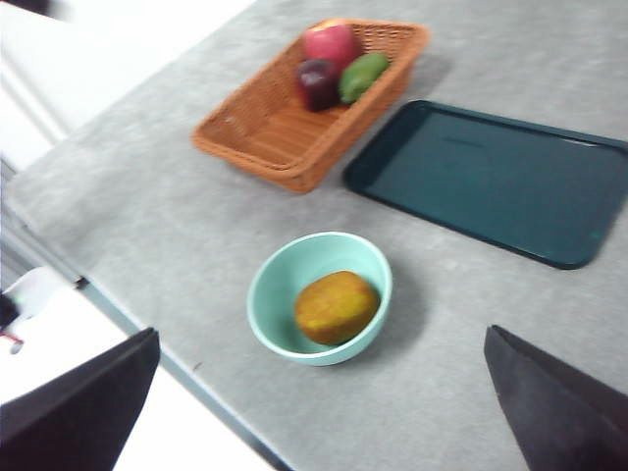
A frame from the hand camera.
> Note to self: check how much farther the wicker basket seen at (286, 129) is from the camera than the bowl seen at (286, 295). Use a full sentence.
From the viewpoint, the wicker basket seen at (286, 129) is farther than the bowl seen at (286, 295) by approximately 19.4 centimetres.
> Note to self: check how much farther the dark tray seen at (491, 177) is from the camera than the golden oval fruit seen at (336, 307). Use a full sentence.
From the viewpoint, the dark tray seen at (491, 177) is farther than the golden oval fruit seen at (336, 307) by approximately 9.6 centimetres.
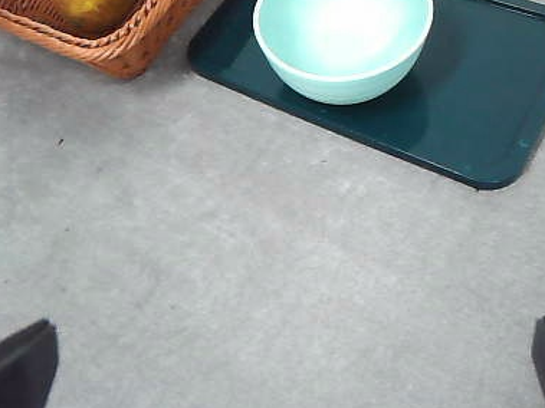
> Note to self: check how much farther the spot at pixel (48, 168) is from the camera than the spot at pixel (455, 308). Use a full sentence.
From the viewpoint, the spot at pixel (48, 168) is farther than the spot at pixel (455, 308) by approximately 9.7 centimetres.
